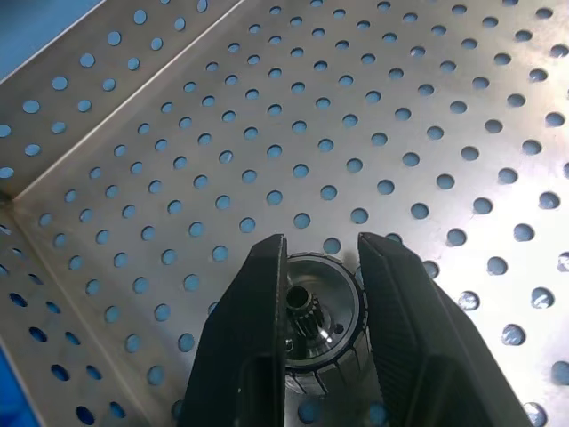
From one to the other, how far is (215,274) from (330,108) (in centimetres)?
8.8

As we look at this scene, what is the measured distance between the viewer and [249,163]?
15.5 centimetres

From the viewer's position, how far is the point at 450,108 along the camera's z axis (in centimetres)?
14.4

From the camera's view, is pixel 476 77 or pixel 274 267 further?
pixel 476 77

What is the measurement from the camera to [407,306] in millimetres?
67

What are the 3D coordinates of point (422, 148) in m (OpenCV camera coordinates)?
(0.055, -0.027, 0.140)

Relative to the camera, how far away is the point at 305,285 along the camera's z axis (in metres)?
0.11

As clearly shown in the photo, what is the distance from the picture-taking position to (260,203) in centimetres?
14.7

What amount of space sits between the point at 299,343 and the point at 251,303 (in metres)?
0.04

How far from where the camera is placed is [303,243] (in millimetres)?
136

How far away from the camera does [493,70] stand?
0.478 ft

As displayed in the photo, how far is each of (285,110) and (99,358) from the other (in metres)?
0.13

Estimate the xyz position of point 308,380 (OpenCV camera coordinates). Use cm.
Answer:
(0.7, 4.8, 10.1)

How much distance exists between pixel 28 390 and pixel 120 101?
13.8 centimetres

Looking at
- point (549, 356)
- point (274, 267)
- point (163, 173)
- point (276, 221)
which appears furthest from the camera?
point (163, 173)

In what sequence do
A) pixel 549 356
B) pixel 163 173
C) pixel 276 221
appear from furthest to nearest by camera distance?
pixel 163 173, pixel 276 221, pixel 549 356

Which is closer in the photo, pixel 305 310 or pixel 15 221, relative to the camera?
pixel 305 310

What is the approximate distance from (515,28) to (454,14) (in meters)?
0.03

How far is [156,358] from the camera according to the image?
0.13 meters

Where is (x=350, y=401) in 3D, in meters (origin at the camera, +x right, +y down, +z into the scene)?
(0.019, 0.056, 0.105)

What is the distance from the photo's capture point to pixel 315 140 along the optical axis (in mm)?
152

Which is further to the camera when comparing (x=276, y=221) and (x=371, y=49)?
(x=371, y=49)

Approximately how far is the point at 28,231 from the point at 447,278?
0.18 meters
